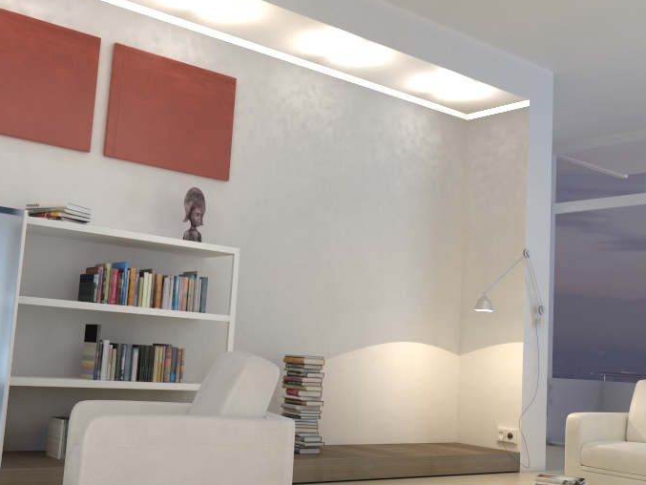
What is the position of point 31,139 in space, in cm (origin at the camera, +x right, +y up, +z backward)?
(-186, 65, -533)

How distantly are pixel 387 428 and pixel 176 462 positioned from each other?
158 inches

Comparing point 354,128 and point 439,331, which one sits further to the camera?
point 439,331

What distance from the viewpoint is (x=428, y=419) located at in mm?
7540

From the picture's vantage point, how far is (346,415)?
693cm

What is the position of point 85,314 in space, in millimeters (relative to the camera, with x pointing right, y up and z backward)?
(-1567, -475, -5533)

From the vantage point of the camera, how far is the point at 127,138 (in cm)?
577

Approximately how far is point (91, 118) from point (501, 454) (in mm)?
4220

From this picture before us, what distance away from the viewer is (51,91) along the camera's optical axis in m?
5.44

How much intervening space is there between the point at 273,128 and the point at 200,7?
114 cm

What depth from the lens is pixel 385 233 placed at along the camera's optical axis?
7351 mm

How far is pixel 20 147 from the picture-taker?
17.5 feet

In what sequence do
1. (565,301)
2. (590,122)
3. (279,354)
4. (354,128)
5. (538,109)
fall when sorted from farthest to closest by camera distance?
(565,301), (590,122), (538,109), (354,128), (279,354)

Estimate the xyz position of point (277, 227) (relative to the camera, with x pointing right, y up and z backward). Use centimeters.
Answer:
(-36, 12, -659)

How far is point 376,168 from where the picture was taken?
24.0 ft

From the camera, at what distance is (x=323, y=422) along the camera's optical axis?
6.77 m

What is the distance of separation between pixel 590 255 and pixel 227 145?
8.77 meters

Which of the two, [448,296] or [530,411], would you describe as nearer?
[530,411]

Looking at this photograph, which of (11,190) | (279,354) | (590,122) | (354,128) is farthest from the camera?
(590,122)

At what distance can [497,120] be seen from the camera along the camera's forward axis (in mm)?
7853

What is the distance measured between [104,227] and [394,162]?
284 cm

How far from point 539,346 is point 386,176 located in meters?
1.99
